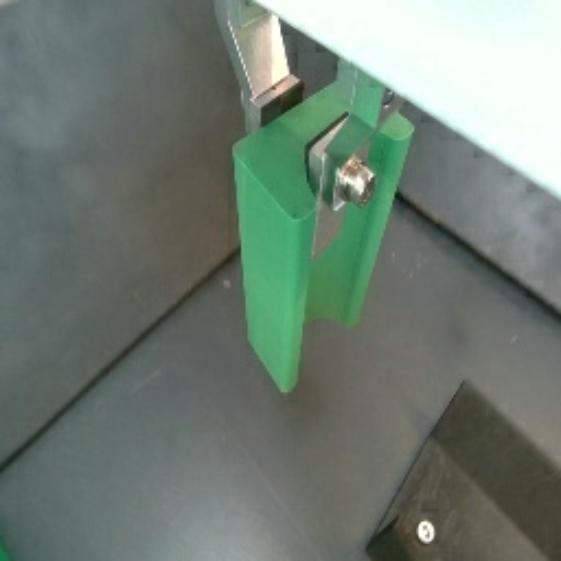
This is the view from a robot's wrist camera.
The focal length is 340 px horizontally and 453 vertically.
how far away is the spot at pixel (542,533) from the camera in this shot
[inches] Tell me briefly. That's 8.5 inches.
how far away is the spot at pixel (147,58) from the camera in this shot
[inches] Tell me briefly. That's 11.4 inches.
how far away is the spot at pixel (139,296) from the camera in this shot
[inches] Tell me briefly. That's 11.5 inches.
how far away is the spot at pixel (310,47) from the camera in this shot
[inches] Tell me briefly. That's 14.5 inches.
